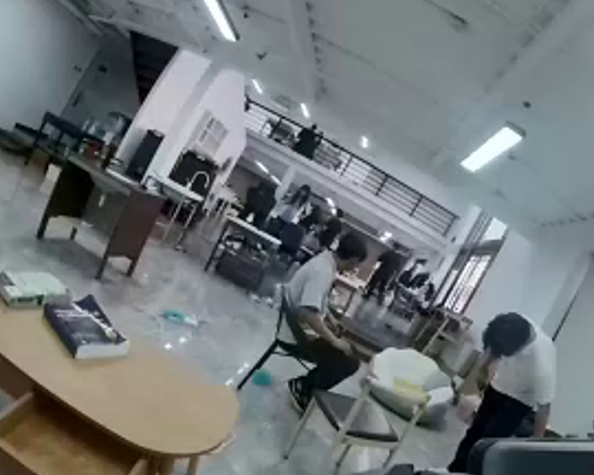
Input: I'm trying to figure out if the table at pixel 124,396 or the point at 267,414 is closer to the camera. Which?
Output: the table at pixel 124,396
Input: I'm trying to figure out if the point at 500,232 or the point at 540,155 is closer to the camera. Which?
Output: the point at 540,155
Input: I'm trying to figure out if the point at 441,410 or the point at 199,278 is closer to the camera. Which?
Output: the point at 441,410
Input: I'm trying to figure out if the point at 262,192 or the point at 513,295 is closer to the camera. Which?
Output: the point at 513,295
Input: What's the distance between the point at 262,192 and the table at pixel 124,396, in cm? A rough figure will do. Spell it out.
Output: four hundred eighty-four centimetres
